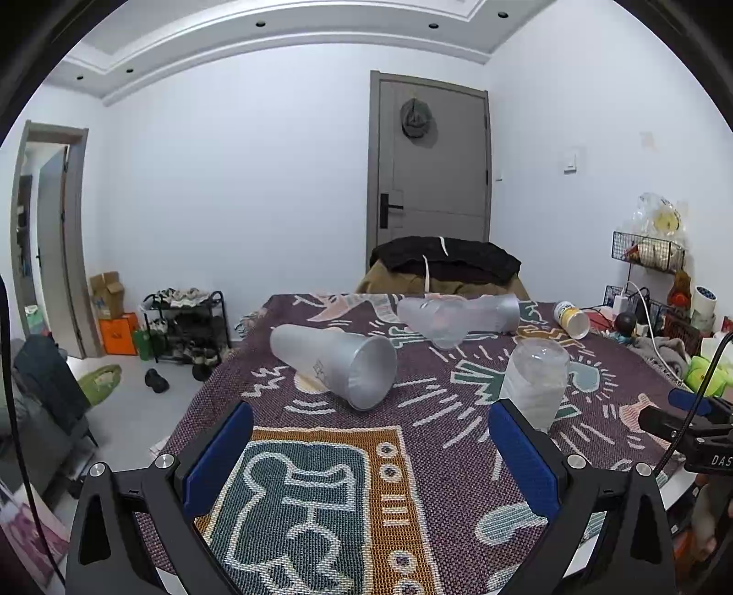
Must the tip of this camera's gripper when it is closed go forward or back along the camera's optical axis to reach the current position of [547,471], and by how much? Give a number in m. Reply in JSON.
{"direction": "back", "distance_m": 0.070}

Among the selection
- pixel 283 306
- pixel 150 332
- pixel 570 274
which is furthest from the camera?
pixel 150 332

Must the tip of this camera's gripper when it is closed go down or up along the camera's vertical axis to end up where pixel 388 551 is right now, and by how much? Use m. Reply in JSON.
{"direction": "down", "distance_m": 0.130}

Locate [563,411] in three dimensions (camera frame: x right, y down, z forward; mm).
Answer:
(251, 121, 287)

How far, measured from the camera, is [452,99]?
149.6 centimetres

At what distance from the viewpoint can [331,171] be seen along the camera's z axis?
163.1cm

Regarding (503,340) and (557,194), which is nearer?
(503,340)

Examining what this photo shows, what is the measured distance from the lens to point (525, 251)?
56.81 inches

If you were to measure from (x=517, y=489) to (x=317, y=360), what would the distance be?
0.25 m

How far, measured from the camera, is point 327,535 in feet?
0.52

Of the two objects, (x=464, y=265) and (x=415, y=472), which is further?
(x=464, y=265)

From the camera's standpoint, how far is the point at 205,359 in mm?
1672

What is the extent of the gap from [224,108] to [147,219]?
1.00 meters

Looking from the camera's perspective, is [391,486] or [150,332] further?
[150,332]

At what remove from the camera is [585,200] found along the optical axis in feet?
2.93

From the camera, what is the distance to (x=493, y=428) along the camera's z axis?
101mm

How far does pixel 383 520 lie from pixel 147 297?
2173 mm

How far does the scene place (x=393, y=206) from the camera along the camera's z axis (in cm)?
174.4

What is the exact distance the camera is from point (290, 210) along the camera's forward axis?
168.7cm

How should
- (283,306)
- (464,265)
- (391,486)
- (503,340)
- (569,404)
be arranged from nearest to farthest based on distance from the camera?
1. (391,486)
2. (569,404)
3. (503,340)
4. (283,306)
5. (464,265)

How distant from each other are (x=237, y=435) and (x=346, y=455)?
0.18 meters

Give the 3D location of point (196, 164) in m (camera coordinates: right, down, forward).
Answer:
(-1.194, -1.061, 1.477)

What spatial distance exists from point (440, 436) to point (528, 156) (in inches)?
65.64

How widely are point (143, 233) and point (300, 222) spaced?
50.44 inches

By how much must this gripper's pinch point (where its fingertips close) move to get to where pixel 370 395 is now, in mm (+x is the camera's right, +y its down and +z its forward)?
(2, 53, 180)

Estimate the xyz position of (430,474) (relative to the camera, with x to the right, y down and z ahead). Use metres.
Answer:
(0.055, 0.140, 0.220)

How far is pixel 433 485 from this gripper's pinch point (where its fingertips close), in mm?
146
